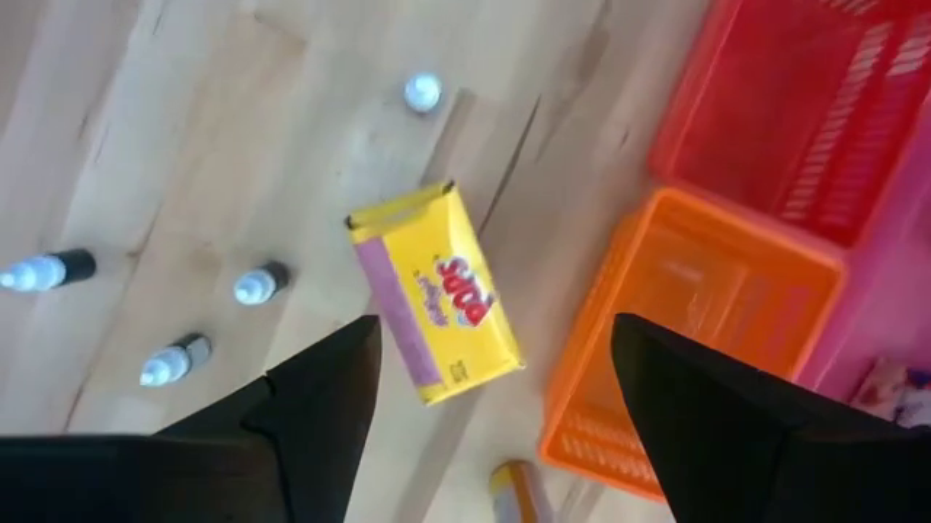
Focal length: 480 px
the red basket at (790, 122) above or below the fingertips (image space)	above
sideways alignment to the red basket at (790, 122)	right by 185 mm
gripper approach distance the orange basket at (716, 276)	174 mm
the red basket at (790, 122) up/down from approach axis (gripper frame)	up by 34 mm
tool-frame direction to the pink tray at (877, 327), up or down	down
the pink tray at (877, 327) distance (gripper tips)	323 mm
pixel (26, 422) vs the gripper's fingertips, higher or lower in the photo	lower
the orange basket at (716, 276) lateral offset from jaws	right by 145 mm
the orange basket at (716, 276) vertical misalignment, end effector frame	down by 56 mm
